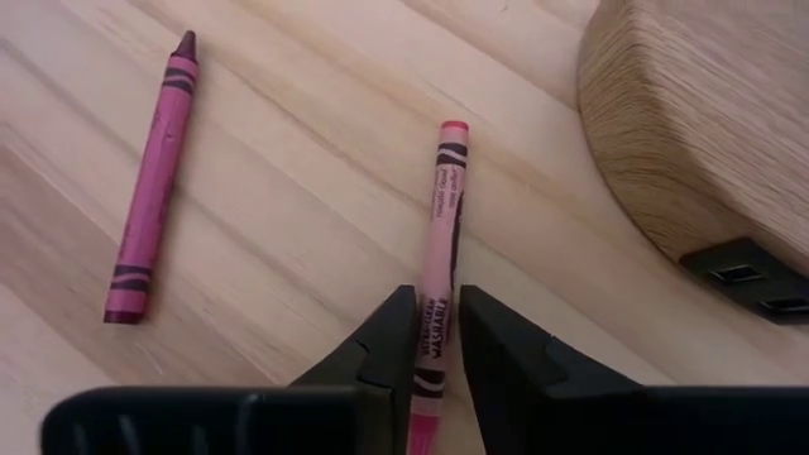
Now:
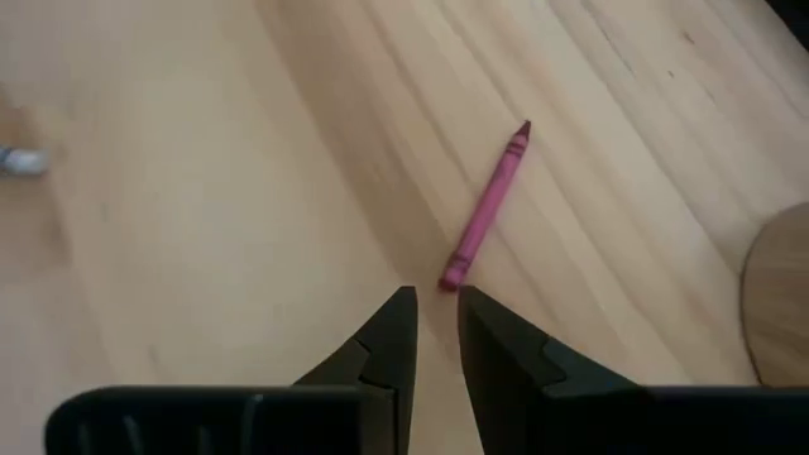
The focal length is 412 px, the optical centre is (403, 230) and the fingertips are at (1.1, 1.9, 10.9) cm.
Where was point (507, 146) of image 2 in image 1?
[165, 76]
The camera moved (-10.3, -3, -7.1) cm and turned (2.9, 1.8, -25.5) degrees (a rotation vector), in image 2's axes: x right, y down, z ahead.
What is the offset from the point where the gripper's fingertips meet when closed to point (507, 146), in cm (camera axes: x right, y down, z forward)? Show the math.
Match in image 1: (165, 76)
Lens distortion: small
Without the rotation = (165, 76) rotated by (-2.9, -1.8, 25.5) degrees = (239, 8)
Parallax in x = 239 - 507 = -268 px
Pixels from centre = 239 - 403 = -164 px
Depth = (focal length * move right - pixels from centre * move ahead) / parallax = (412 * (-10.3) - (-164) * (-7.1)) / (-268) = (-4243.6 - 1164.4) / (-268) = -5408 / (-268) = 20.2 cm
Right of the camera = (x - centre x) * depth / focal length = (507 - 403) * 20.2 / 412 = 5.1 cm
Down from the camera = (y - centre y) * depth / focal length = (146 - 230) * 20.2 / 412 = -4.1 cm
Offset = (right, down, depth) - fingertips = (5.1, -4.1, 20.2) - (1.1, 1.9, 10.9) = (4.0, -6.0, 9.3) cm
Would the fingertips close on that exact spot? no
